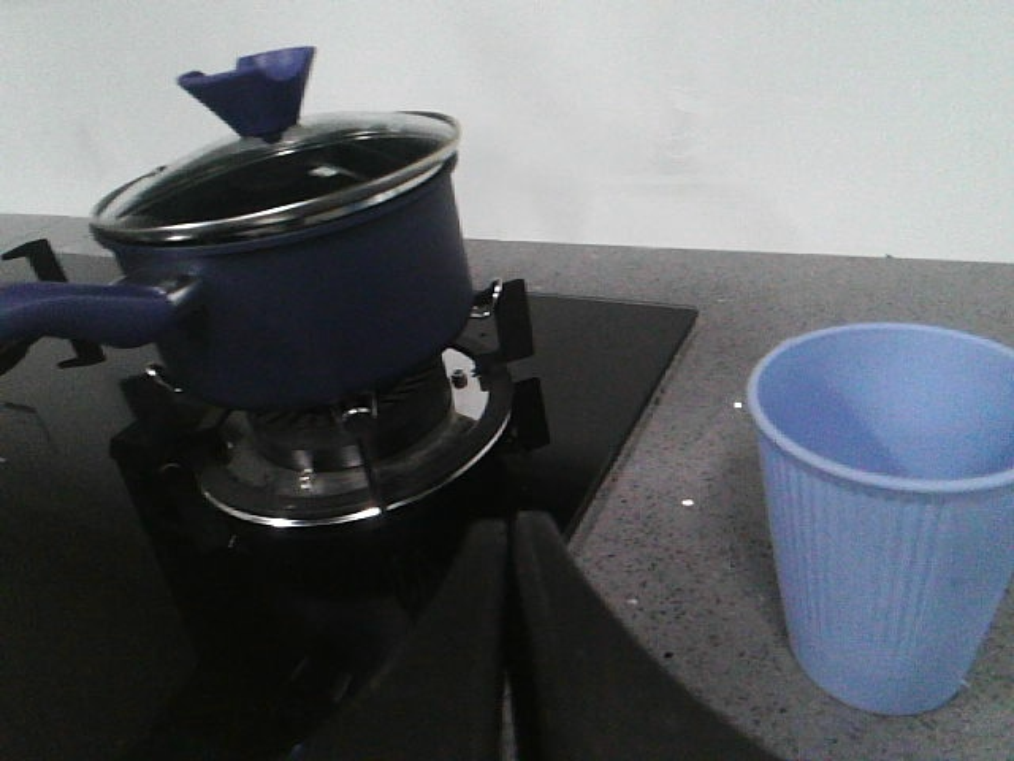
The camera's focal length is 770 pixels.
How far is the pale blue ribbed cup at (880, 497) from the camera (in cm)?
24.6
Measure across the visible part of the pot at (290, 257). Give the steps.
True size ≈ 16.2 cm
Edge pixels: (205, 399), (309, 48)
Size in the image = √((309 - 205)² + (399 - 48)²) = 366 px
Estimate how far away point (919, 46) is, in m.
0.462
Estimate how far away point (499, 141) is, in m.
0.610
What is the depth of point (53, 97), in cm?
79.5
